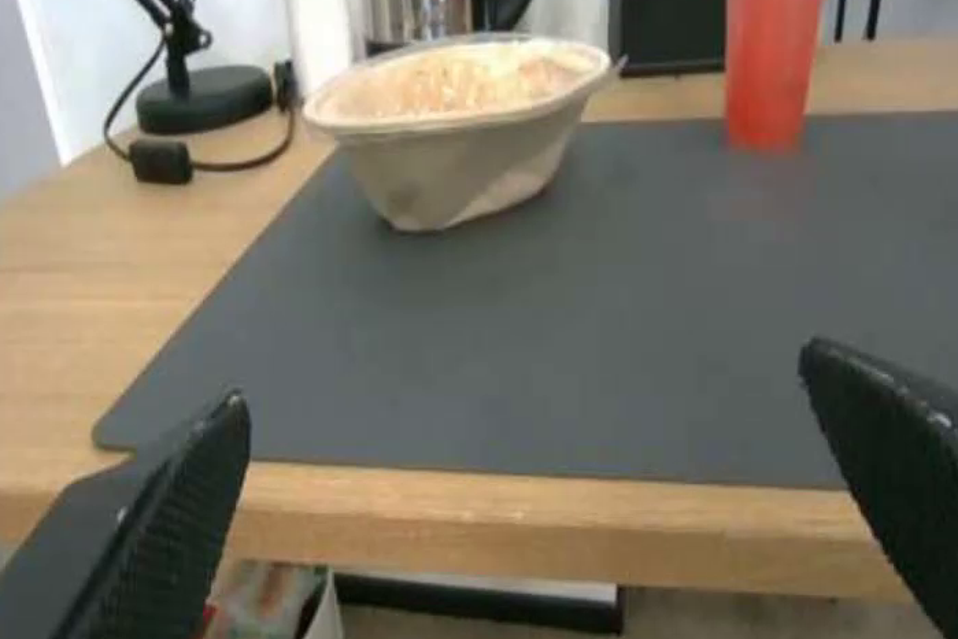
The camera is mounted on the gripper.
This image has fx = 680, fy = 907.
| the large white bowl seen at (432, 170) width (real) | 16.8 cm |
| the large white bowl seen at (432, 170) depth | 40.7 cm |
